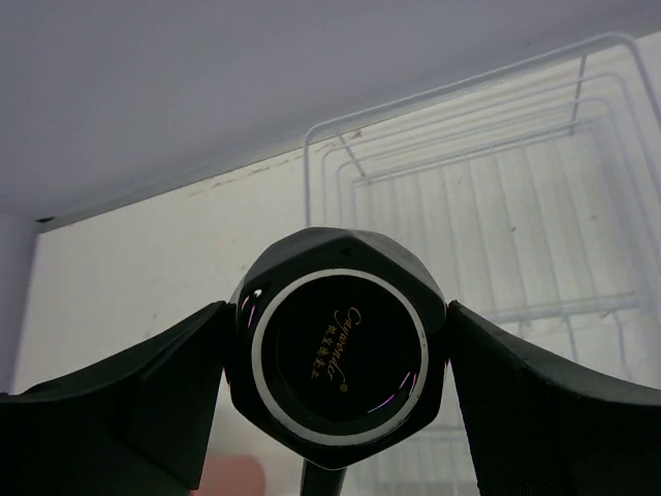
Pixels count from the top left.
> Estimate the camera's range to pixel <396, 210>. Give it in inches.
19.6 inches
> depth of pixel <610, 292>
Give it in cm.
38.5 centimeters
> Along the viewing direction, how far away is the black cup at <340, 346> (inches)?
4.4 inches
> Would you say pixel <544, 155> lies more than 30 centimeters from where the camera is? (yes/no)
yes
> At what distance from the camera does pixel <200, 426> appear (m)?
0.116 meters
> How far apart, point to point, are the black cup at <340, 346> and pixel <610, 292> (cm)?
37.8 centimeters
